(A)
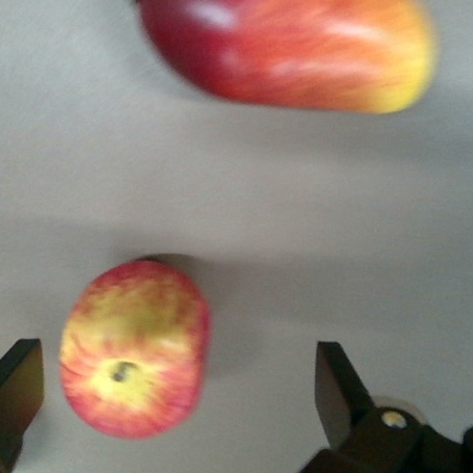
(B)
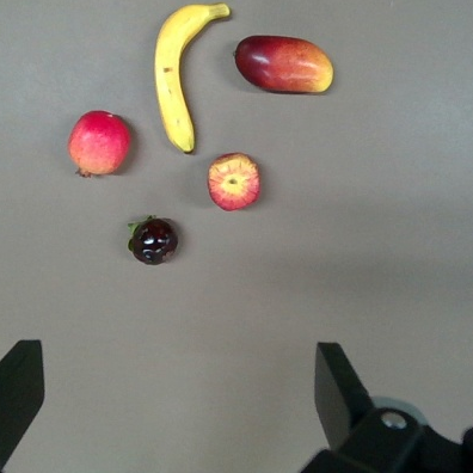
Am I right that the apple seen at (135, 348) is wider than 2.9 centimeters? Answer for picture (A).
yep
